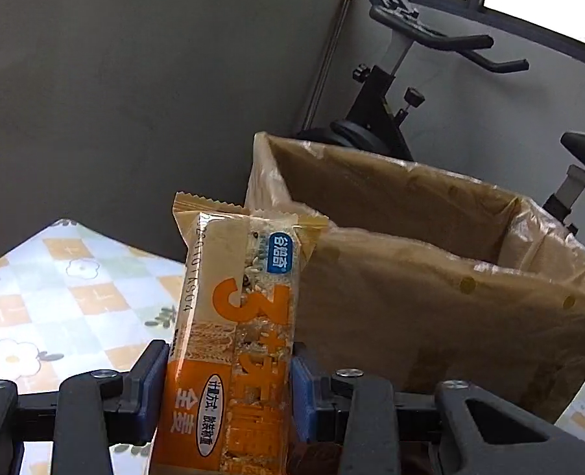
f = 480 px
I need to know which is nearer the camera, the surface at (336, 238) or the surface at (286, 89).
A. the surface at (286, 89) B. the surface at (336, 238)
B
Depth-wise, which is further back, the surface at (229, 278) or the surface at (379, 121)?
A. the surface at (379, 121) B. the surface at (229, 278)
A
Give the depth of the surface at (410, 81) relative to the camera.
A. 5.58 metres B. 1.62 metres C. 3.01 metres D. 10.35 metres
B
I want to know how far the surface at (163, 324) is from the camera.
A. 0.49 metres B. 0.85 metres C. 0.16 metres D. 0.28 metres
A
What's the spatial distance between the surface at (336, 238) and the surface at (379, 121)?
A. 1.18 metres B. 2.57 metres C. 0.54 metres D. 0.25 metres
A
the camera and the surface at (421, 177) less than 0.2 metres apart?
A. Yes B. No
B
